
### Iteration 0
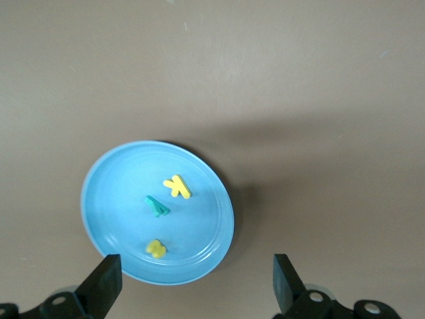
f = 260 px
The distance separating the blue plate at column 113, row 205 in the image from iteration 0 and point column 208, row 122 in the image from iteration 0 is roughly 6.7 inches.
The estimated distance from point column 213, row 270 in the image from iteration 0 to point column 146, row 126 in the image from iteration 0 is 8.5 inches.

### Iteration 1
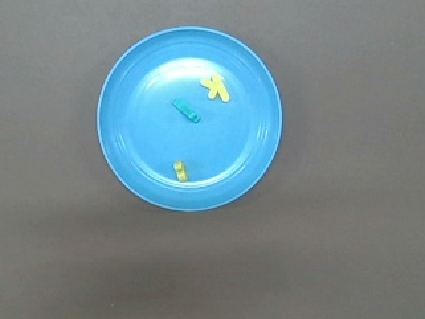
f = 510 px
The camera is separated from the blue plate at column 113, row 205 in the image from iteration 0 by 13.5 inches.
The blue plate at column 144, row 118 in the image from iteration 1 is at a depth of 22.1 inches.
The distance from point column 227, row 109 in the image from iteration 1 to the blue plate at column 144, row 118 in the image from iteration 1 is 3.6 inches.
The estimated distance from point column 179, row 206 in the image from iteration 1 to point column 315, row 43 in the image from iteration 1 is 9.2 inches.
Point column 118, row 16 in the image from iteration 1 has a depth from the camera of 21.7 inches.
